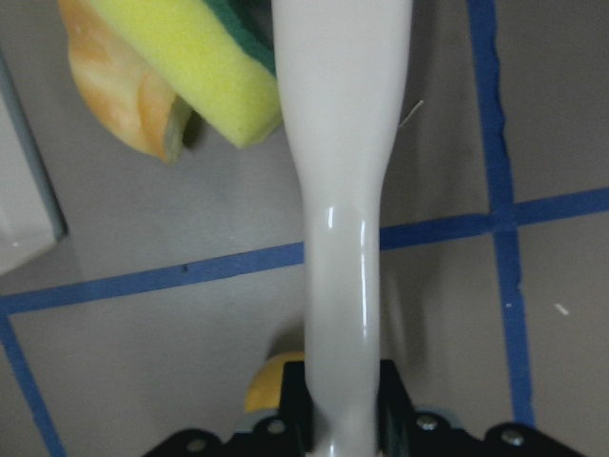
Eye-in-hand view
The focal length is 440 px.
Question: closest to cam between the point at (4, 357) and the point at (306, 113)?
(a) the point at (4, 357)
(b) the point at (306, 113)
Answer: (b) the point at (306, 113)

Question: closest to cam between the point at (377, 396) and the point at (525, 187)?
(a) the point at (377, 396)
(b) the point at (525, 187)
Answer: (a) the point at (377, 396)

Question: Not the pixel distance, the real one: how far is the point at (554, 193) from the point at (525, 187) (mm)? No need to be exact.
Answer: 12 mm.

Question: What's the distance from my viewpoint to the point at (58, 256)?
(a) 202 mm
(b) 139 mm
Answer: (a) 202 mm

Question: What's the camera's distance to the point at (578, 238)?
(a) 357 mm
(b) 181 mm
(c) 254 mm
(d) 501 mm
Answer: (b) 181 mm

